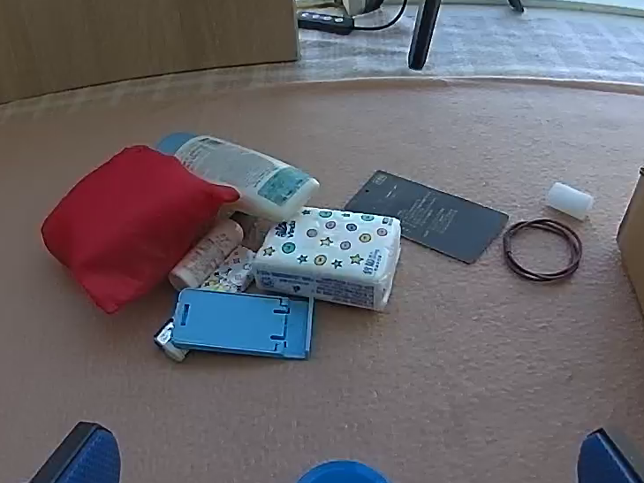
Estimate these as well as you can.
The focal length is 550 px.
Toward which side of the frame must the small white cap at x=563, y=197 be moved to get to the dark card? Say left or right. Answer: left
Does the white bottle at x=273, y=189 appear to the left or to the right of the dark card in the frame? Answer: left
